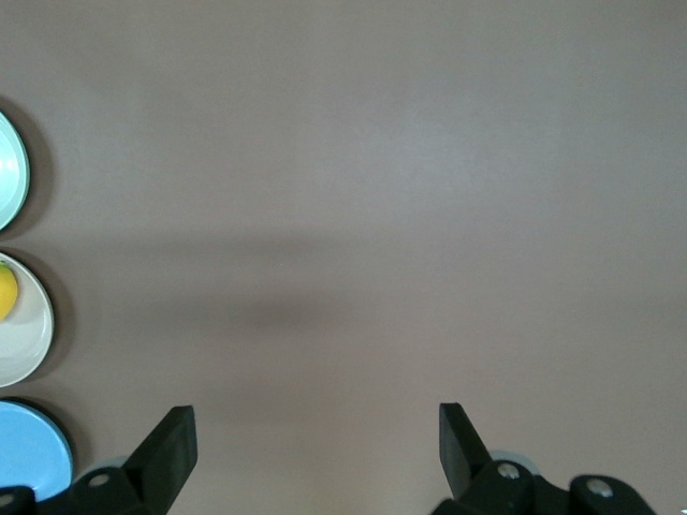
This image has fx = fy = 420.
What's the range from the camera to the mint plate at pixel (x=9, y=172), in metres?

Roughly 0.537 metres.

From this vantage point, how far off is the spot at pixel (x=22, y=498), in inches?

Roughly 3.8 inches.

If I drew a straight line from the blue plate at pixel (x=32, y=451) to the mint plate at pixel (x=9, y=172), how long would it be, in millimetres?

Roughly 400 millimetres.

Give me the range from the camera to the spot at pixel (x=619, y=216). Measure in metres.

Roughly 0.527 metres.

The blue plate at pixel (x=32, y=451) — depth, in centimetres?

Roughly 60.1 centimetres.

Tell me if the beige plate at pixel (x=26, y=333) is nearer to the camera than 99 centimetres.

Yes.

